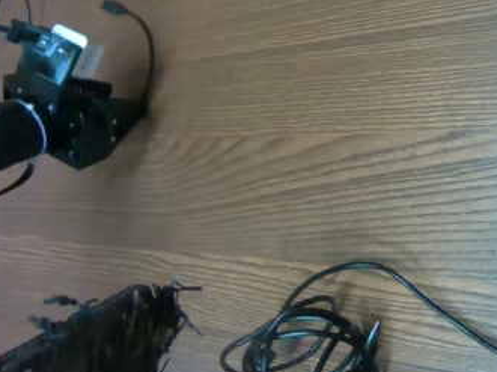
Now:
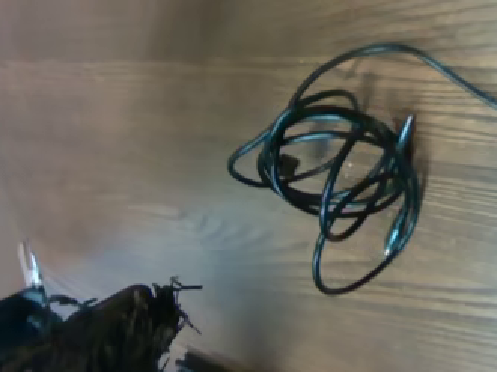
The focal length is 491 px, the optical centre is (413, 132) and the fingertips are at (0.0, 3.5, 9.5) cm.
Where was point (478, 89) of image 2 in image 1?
[434, 303]
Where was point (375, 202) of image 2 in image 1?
out of view
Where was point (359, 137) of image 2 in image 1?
[340, 338]
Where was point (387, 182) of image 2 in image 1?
out of view
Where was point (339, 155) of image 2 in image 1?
[313, 352]
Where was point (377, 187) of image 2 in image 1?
out of view
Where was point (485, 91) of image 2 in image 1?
[440, 305]
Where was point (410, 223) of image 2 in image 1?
out of view
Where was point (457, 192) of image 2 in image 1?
out of view
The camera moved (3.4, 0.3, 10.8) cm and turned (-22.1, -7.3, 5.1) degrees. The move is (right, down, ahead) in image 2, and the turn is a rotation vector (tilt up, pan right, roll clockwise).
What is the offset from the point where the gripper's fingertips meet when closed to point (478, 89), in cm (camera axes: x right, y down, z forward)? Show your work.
Match in image 1: (434, 303)
Lens distortion: small
With the camera's turn undone = (434, 303) rotated by (22.1, 7.3, -5.1) degrees = (501, 103)
Shift in x = 501 − 478 = 23 px
Pixels from centre = 501 − 413 = 88 px
Depth = (focal length × move right − pixels from centre × move ahead) / shift = (491 × 3.4 − 88 × 10.8) / 23 = (1669.4 − 950.4) / 23 = 719 / 23 = 31.3 cm
Right of the camera = (x − centre x) × depth / focal length = (478 − 413) × 31.3 / 491 = 4.1 cm
Down from the camera = (y − centre y) × depth / focal length = (89 − 132) × 31.3 / 491 = -2.7 cm
Offset = (right, down, depth) − fingertips = (4.1, -2.7, 31.3) − (0.0, 3.5, 9.5) = (4.1, -6.2, 21.8) cm
Is that point where the fingertips would close? no
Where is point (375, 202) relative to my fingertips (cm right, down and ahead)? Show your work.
Match in image 1: out of view, so can't triangulate
Estimated depth ≈ 35.1 cm
Right of the camera = (x − centre x) × depth / focal length = (375 − 413) × 35.1 / 491 = -2.7 cm
Down from the camera = (y − centre y) × depth / focal length = (202 − 132) × 35.1 / 491 = 5.0 cm
Offset = (right, down, depth) − fingertips = (-2.7, 5.0, 35.1) − (0.0, 3.5, 9.5) = (-2.7, 1.5, 25.6) cm
Is that point where the fingertips would close? no
